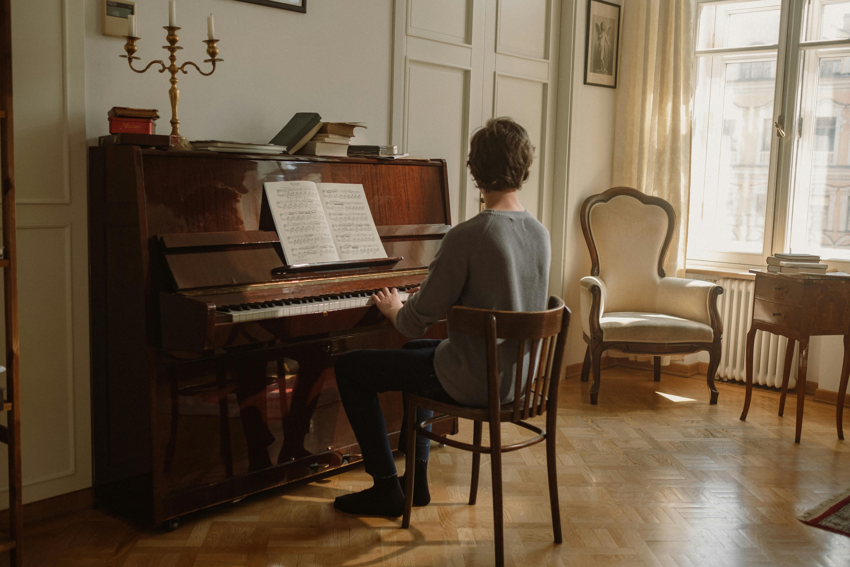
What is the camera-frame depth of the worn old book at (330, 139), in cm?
283.8
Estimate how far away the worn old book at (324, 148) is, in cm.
285.2
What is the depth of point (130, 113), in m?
2.377
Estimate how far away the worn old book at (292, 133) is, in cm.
284.2
